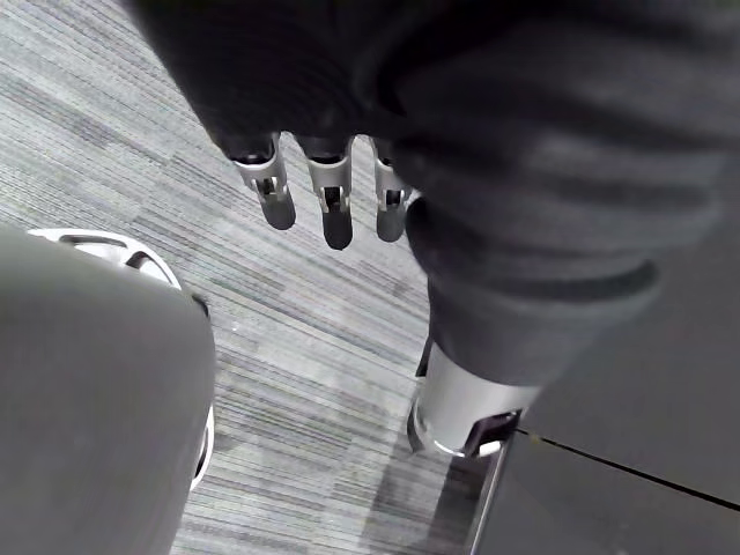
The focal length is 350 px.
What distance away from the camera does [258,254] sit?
0.59 m

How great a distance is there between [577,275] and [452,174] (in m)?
0.03

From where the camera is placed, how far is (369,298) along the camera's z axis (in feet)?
2.19

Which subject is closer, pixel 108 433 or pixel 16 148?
pixel 108 433

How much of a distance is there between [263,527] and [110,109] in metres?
0.68

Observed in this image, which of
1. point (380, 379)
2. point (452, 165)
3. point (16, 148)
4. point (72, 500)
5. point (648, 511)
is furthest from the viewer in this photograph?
point (380, 379)

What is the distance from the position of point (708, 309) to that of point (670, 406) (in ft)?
0.35

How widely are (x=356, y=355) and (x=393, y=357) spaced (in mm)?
78

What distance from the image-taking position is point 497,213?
0.07m

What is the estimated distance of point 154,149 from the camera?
20.83 inches

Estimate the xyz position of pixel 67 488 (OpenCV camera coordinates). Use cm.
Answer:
(-10.7, 6.9, 12.4)

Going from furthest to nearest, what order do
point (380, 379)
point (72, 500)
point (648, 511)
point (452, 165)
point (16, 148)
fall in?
point (380, 379) > point (16, 148) > point (648, 511) > point (72, 500) > point (452, 165)

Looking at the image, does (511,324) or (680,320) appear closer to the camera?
(511,324)

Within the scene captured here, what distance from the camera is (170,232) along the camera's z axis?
1.766 ft

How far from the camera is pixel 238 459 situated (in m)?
0.58

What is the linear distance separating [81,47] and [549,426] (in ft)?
2.69

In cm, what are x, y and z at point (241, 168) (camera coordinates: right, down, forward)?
(-5.0, -4.5, 13.0)

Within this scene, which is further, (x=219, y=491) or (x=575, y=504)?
(x=219, y=491)

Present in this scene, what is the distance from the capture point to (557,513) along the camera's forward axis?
1.336ft

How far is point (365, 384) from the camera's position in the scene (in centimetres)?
66.6

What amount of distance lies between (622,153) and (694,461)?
40.9 centimetres

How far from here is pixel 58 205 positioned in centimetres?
48.5

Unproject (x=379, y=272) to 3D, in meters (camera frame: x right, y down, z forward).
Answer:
(0.005, -0.035, 0.676)
